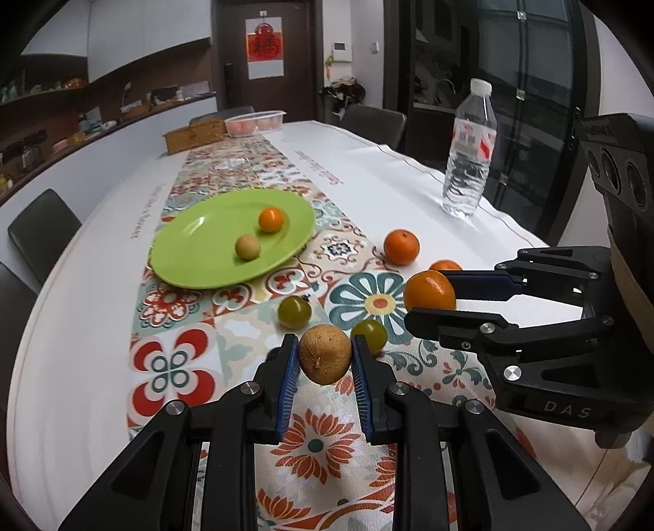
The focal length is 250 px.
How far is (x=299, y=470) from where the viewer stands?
12.4 cm

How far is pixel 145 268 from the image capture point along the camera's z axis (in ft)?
0.888

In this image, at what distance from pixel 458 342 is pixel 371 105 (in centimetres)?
220.0

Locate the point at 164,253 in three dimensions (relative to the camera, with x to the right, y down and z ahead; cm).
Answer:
(-19.7, -3.0, 26.5)

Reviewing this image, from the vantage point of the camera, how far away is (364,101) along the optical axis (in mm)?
1773

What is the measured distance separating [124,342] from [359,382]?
23.7 cm

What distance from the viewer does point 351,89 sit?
1.668 metres

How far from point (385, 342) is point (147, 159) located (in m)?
1.217

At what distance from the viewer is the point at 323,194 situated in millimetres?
396

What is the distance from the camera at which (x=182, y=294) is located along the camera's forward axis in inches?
9.33

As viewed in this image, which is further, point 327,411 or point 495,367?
point 327,411

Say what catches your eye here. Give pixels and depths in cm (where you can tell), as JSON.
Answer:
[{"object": "wicker box", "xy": [194, 137], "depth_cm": 79.1}, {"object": "green plate", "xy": [196, 262], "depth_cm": 26.6}, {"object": "water bottle", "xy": [470, 151]}, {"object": "plastic basket", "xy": [255, 122], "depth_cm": 80.0}, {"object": "tan round fruit", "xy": [324, 360], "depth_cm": 10.6}]

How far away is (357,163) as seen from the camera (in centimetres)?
52.4

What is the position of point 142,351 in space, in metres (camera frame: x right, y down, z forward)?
(-0.171, 0.070, 0.184)

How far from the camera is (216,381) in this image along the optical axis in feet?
0.558

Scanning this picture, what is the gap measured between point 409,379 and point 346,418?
0.056 metres

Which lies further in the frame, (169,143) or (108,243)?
(169,143)
